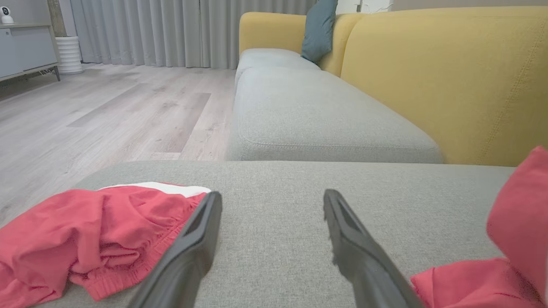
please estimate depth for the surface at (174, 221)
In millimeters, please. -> Approximately 231 mm.
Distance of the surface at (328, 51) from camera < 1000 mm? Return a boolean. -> False
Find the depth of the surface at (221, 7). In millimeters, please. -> Approximately 3407 mm.
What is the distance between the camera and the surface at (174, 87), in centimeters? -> The surface at (174, 87) sits about 253.6 cm away.
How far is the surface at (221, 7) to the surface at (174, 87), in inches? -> Around 59.8 in, point to point.
